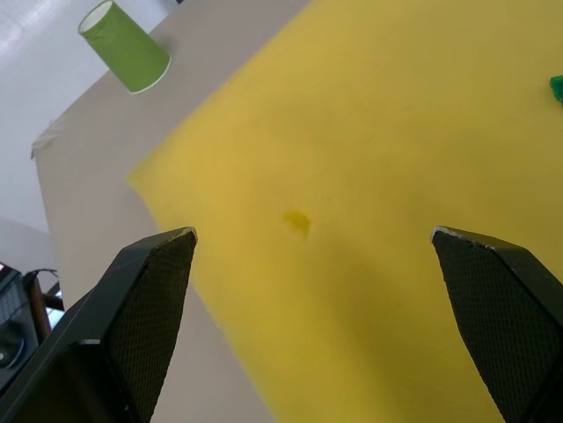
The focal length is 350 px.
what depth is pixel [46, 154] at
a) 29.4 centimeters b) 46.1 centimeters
b
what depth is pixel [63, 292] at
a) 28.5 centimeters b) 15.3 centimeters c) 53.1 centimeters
a
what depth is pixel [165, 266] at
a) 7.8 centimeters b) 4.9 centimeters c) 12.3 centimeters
a
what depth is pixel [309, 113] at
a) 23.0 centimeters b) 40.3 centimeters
a
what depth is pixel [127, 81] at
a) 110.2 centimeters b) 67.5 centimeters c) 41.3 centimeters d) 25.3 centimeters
c
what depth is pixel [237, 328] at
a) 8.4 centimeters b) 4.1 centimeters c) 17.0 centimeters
c
